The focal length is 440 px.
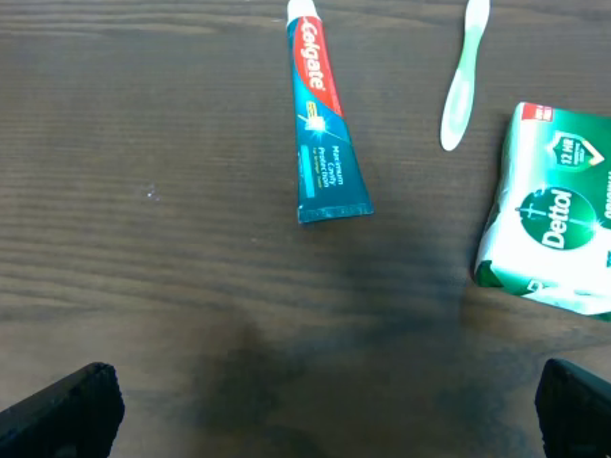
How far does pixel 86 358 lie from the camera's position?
187mm

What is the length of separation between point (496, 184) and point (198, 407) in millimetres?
163

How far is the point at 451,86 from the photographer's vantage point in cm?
23.2

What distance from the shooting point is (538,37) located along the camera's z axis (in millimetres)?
248

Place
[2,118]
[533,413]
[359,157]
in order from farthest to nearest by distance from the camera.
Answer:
[2,118]
[359,157]
[533,413]

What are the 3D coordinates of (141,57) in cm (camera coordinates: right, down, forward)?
(-10.1, -10.5, 27.2)

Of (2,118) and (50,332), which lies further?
(2,118)

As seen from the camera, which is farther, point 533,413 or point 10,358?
point 10,358

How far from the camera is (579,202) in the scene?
0.16m

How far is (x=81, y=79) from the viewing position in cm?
26.8

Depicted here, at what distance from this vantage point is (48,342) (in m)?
0.19

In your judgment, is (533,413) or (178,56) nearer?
(533,413)

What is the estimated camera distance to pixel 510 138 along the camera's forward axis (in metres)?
0.19

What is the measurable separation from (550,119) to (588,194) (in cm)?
4.0

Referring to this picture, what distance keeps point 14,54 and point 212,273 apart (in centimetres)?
21.4

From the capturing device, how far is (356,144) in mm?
225

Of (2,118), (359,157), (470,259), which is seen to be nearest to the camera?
(470,259)

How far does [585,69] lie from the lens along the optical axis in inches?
9.18

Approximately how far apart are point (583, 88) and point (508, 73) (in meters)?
0.04

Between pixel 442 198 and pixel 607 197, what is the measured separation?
0.216 feet

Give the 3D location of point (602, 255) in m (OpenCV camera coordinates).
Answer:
(0.107, 0.010, 0.154)

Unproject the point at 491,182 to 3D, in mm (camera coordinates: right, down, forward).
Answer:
(88, -22, 206)

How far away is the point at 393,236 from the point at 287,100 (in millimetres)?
100
